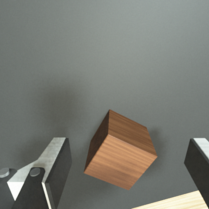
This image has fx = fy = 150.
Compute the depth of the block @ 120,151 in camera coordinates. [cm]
Around 11.0 cm.
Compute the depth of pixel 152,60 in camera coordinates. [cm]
Around 12.2 cm.
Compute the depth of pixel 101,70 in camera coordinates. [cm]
Around 12.8 cm.
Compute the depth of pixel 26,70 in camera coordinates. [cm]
Around 13.2 cm.
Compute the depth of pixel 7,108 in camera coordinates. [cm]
Around 14.8 cm.
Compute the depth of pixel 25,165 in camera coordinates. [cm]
Around 17.6 cm.
